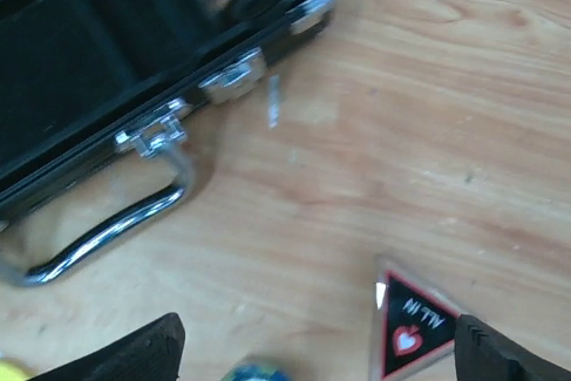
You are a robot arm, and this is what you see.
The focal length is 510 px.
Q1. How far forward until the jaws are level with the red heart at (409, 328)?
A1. 2.2in ahead.

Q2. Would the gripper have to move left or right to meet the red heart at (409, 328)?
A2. From what I can see, right.

